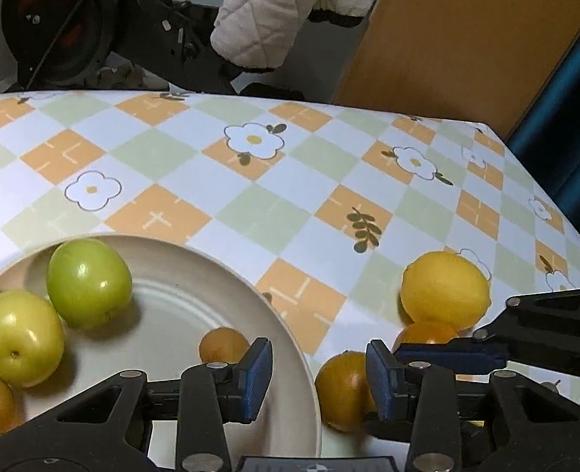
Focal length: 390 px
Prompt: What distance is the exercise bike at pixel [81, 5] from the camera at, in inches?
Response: around 34.1 in

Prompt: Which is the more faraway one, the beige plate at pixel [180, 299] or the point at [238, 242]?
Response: the point at [238, 242]

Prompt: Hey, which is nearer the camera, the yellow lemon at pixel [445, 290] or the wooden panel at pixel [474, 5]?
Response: the yellow lemon

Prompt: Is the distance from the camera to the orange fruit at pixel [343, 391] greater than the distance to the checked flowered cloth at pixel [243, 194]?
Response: no

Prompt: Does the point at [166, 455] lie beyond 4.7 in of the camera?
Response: yes

